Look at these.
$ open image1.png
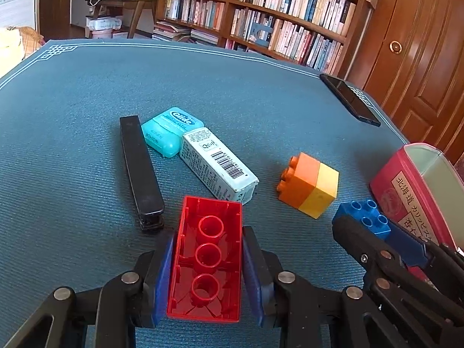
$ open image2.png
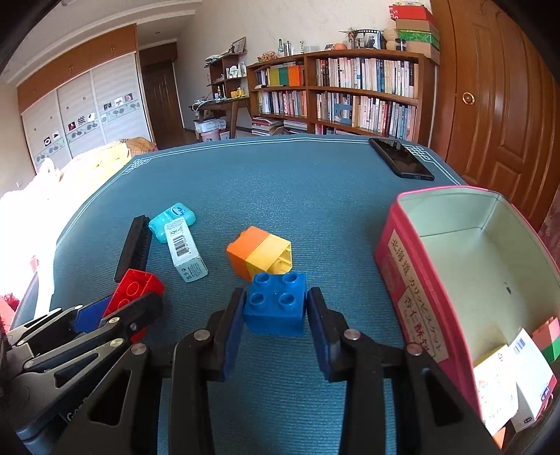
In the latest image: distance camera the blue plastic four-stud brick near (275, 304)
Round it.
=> roughly 4 inches
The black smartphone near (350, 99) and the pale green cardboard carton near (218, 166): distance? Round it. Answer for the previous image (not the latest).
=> roughly 15 inches
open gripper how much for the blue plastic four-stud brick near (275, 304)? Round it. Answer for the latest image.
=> roughly 1 inch
